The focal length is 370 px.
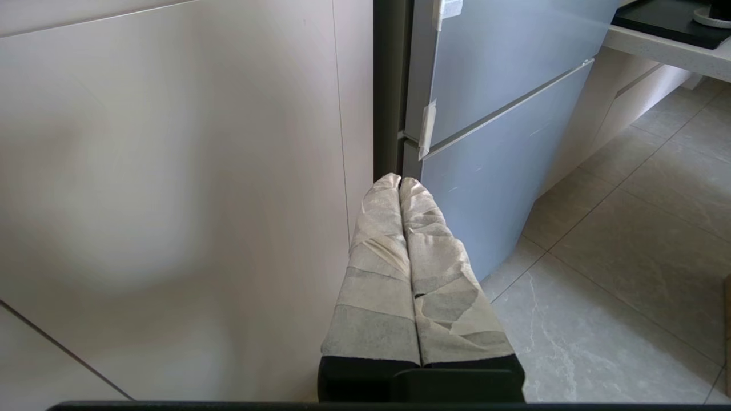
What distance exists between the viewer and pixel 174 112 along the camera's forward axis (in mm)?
403

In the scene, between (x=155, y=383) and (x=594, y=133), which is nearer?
(x=155, y=383)

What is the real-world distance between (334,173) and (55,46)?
38.9cm

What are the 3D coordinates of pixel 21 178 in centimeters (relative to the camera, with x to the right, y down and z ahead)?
(-31.4, -2.5, 35.0)

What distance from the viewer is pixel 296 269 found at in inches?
28.00

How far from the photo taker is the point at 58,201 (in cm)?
38.0

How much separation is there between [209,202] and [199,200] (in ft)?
0.052

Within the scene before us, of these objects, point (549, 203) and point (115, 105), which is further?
point (549, 203)

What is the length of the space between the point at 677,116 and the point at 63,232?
2.751 m

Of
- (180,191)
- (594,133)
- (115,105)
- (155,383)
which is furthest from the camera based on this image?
(594,133)

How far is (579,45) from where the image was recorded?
78.3 centimetres

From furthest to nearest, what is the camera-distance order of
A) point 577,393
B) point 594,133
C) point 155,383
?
point 594,133, point 577,393, point 155,383

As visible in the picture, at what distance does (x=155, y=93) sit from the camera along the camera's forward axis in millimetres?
380

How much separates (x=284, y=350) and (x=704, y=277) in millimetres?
1519

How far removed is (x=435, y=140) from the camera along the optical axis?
62.8 cm

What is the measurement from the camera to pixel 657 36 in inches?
33.57

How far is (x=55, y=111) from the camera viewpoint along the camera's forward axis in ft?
1.106

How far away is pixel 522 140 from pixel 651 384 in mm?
875

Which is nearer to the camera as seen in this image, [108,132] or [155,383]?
[108,132]

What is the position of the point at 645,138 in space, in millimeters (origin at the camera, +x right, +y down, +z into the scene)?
(1491, -353, 1952)

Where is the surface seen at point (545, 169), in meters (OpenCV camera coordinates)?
(0.539, -0.107, 1.093)

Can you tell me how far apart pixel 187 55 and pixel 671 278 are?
5.542ft

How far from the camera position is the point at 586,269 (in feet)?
4.567
